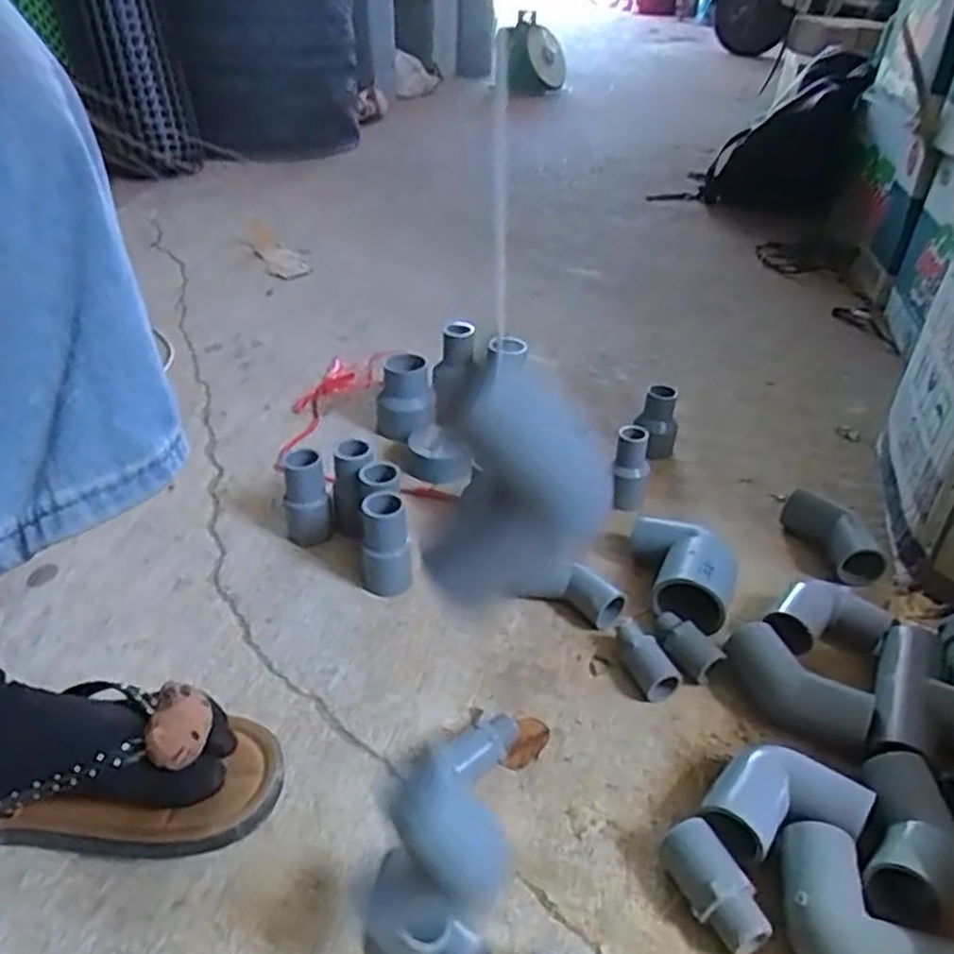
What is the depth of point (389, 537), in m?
0.595
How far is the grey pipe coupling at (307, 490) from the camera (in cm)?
65.4
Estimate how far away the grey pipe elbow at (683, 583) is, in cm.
61.4
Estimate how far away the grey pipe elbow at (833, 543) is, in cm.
66.7
